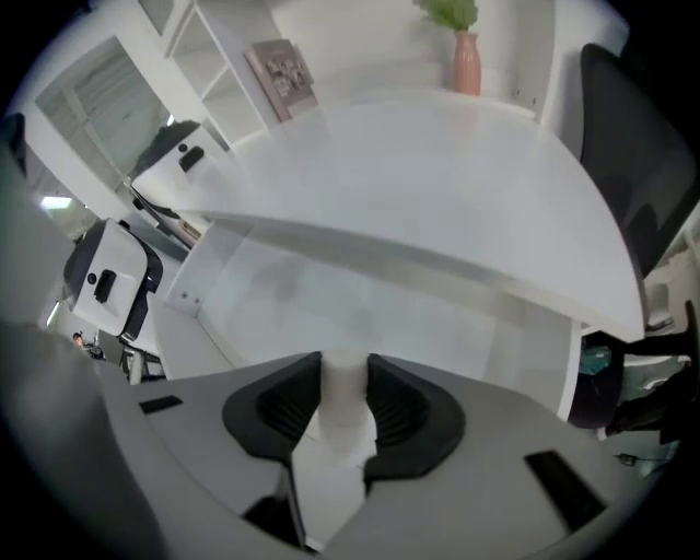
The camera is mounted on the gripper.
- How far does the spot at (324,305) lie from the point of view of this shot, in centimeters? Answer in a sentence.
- The spot at (324,305) sits 21.3 cm from the camera.
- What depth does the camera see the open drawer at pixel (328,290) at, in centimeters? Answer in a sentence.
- The camera sees the open drawer at pixel (328,290) at a depth of 21.9 cm.
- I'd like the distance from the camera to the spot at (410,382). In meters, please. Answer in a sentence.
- The range from the camera to the spot at (410,382) is 0.069 m.
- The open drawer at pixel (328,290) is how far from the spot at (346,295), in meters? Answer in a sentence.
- In the real scene, the spot at (346,295) and the open drawer at pixel (328,290) are separated by 0.026 m, point to point.
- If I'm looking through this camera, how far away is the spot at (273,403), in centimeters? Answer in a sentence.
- Looking through the camera, the spot at (273,403) is about 5.9 cm away.
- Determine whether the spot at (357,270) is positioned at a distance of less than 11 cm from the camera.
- No
